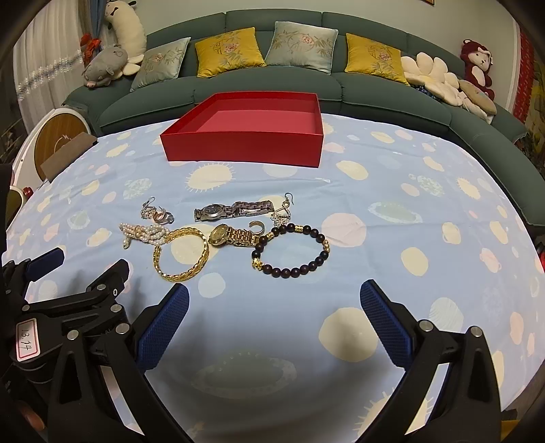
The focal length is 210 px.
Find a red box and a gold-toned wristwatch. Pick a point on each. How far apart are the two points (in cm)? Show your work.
Red box: pixel (284, 120), depth ≈ 39.7 cm
Gold-toned wristwatch: pixel (224, 234), depth ≈ 18.9 cm
Offset across the image ≈ 23.0 cm
Depth offset = 39.7 - 18.9 = 20.8 cm
Total distance = sqrt(offset across the image^2 + depth offset^2) = sqrt(23.0^2 + 20.8^2) = 31.0 cm
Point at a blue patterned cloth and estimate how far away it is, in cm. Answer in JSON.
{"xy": [265, 359], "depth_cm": 12.6}
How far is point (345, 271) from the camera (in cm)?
17.4
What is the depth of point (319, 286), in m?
0.166
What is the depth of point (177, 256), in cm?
18.6
